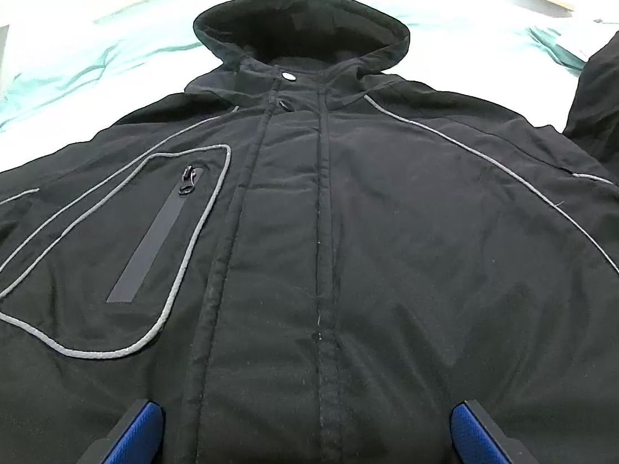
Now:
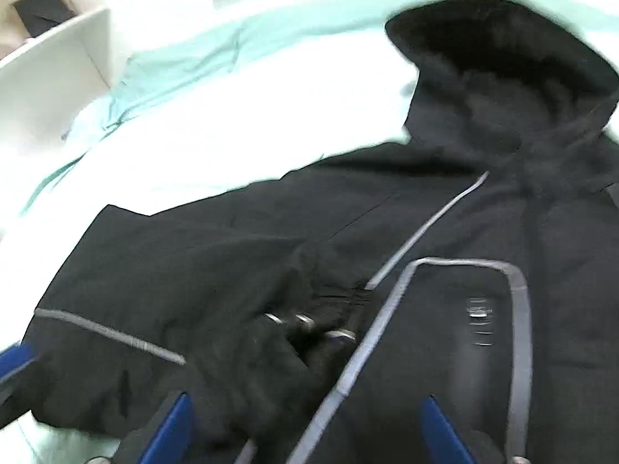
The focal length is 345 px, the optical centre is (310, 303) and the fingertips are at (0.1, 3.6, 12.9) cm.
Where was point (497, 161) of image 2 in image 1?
[255, 94]
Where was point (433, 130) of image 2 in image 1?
[205, 85]
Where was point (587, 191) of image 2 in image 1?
[343, 103]
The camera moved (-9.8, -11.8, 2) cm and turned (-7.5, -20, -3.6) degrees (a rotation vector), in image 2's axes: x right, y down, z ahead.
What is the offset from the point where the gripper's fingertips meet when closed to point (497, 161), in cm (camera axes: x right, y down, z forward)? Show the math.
In image 1: (255, 94)
Lens distortion: too large to triangulate
Depth ≈ 22.8 cm
Right of the camera ≈ 14.9 cm
Down from the camera ≈ -11.3 cm
Offset = (right, down, depth) − fingertips = (14.9, -11.3, 22.8) − (0.1, 3.6, 12.9) = (14.8, -14.9, 9.9) cm
Between the fingers? no
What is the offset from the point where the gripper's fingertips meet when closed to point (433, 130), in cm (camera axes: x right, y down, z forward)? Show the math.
In image 1: (205, 85)
Lens distortion: too large to triangulate
Depth ≈ 26.0 cm
Right of the camera ≈ 10.8 cm
Down from the camera ≈ -15.2 cm
Offset = (right, down, depth) − fingertips = (10.8, -15.2, 26.0) − (0.1, 3.6, 12.9) = (10.7, -18.8, 13.1) cm
Between the fingers? no
